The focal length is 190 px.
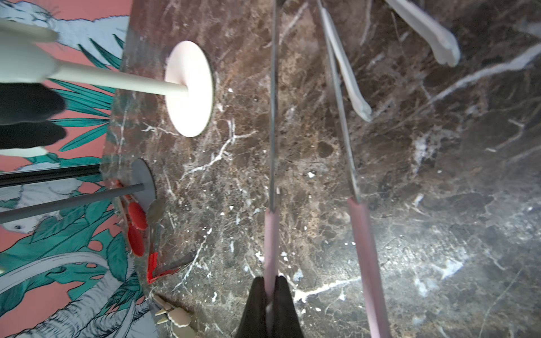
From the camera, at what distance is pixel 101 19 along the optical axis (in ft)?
1.395

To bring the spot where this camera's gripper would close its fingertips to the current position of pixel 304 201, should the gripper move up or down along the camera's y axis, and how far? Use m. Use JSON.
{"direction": "up", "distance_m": 0.020}

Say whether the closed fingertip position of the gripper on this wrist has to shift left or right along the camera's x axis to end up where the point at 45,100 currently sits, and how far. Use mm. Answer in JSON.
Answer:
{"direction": "left", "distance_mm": 161}

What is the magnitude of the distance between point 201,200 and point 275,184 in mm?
176

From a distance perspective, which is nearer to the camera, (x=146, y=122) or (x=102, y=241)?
(x=146, y=122)

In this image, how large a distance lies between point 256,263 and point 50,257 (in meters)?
0.763

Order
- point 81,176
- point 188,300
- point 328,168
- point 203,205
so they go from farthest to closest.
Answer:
point 81,176 → point 188,300 → point 203,205 → point 328,168

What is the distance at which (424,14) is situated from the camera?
0.125 m

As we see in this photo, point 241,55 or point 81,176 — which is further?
point 81,176

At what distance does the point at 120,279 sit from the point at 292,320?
2.925 ft

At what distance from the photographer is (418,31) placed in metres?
0.139

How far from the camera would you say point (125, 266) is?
71.9 cm

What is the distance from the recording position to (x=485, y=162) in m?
0.131

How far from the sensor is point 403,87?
15.1 centimetres

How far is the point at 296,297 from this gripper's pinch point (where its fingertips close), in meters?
0.194

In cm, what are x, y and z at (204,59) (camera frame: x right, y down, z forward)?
(-9.4, -15.8, 28.0)

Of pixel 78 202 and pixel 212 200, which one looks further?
pixel 78 202

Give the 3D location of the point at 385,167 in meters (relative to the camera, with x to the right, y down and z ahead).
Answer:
(0.104, -0.005, 0.168)

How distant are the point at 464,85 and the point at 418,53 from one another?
0.037m

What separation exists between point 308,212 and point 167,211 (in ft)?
1.205

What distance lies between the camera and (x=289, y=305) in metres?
0.070

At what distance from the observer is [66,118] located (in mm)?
566

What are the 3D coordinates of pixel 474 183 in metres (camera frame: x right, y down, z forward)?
(0.149, 0.006, 0.136)

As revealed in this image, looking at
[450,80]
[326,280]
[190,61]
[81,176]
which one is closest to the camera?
[450,80]

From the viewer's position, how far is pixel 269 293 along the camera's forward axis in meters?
0.079

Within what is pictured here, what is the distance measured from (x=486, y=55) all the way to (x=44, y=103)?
0.305 metres

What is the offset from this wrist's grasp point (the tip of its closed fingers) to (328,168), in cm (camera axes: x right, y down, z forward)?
(6.3, -5.6, 10.4)
